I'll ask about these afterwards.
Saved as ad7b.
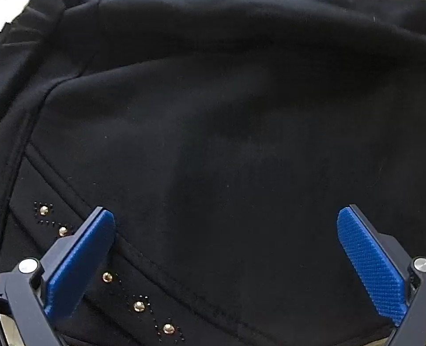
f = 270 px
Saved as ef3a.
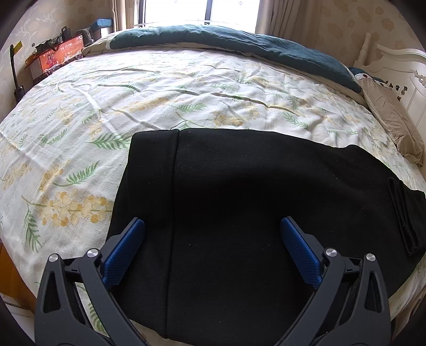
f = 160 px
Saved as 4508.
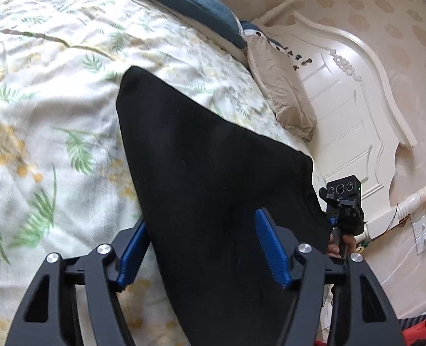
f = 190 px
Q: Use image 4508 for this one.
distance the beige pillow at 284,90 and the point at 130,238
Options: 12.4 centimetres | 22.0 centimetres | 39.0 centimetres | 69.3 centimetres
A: 69.3 centimetres
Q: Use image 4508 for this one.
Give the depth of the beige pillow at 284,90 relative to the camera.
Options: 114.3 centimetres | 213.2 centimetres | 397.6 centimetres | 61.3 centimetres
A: 61.3 centimetres
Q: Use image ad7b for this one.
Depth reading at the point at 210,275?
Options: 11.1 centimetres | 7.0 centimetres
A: 11.1 centimetres
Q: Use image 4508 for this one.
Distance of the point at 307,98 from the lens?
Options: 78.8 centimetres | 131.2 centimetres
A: 78.8 centimetres
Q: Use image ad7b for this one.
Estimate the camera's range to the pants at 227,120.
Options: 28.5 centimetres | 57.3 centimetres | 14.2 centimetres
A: 14.2 centimetres
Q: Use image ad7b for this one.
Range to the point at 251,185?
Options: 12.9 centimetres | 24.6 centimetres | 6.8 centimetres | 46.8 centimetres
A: 12.9 centimetres
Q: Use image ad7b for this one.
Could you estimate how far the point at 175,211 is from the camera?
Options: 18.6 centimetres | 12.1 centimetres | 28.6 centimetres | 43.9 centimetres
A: 12.1 centimetres
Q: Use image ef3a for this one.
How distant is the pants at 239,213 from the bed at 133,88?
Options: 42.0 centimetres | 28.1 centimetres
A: 28.1 centimetres
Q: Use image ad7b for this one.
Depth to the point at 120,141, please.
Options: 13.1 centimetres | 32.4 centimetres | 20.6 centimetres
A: 13.1 centimetres
